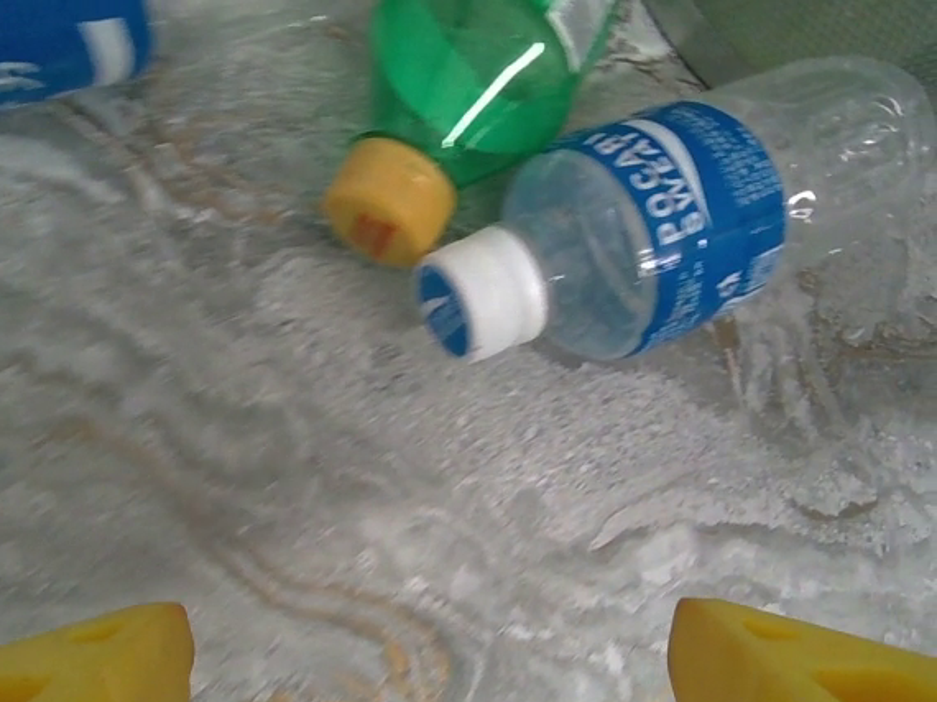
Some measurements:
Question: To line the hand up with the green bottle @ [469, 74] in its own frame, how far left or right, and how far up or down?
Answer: 10 millimeters to the right; 75 millimeters up

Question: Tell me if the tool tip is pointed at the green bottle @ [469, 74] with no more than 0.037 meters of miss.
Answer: Nope

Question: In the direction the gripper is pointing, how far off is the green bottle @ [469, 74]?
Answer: 109 millimeters

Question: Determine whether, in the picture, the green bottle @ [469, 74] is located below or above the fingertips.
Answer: Above

